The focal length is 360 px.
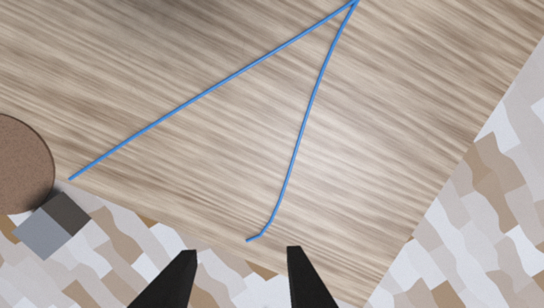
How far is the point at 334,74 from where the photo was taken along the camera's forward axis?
336mm

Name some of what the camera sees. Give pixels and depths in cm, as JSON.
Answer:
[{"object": "cube", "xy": [52, 225], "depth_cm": 32.9}]

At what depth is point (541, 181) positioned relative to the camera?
1.212 feet

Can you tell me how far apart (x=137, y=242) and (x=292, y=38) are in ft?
0.846

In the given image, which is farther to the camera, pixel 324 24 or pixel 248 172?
pixel 248 172

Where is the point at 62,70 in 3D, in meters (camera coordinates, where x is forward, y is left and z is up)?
(0.330, 0.190, 0.076)

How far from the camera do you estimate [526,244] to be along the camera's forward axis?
0.389m

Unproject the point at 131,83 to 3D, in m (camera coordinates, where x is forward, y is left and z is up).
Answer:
(0.334, 0.129, 0.065)

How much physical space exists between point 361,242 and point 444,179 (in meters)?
0.106

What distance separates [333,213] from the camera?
374mm

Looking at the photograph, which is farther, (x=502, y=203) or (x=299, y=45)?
(x=502, y=203)

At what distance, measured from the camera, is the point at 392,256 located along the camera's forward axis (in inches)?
15.33

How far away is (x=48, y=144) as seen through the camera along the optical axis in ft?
1.143

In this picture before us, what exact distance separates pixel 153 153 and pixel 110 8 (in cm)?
13.4

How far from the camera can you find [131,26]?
12.64 inches

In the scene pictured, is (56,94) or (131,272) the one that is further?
(131,272)

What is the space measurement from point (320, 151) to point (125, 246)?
0.225 meters

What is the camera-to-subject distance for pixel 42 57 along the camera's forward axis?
0.327 meters
